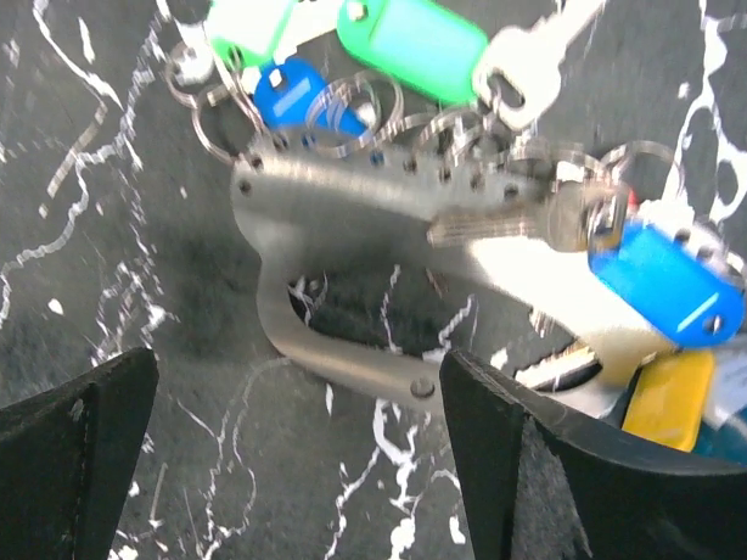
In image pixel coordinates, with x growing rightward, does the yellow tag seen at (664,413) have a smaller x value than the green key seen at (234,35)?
no
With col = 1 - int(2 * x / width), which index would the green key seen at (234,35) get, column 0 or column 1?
column 1
